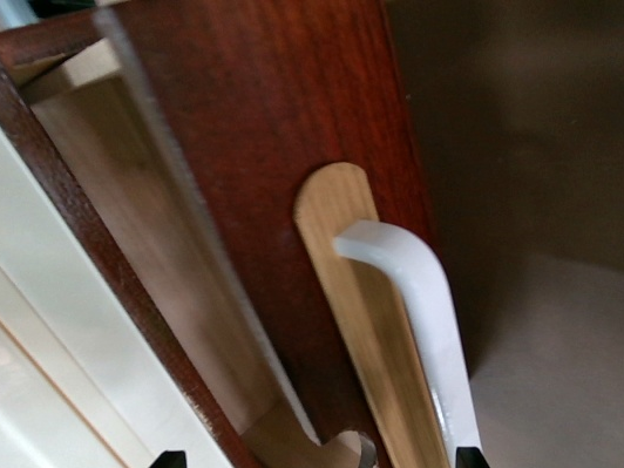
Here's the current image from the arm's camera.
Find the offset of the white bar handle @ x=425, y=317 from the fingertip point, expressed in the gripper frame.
3.4 cm right / 4.8 cm up / 2.1 cm back.
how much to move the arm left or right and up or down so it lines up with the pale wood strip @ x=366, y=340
1.7 cm right / 3.4 cm up.
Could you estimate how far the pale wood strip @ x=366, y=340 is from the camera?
15.9 cm.
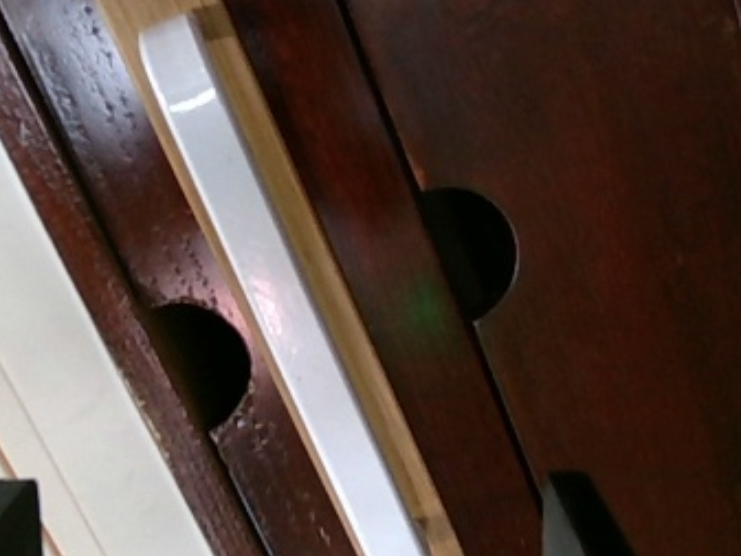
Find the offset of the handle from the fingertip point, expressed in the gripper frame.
0.5 cm left / 1.7 cm up / 4.3 cm forward.
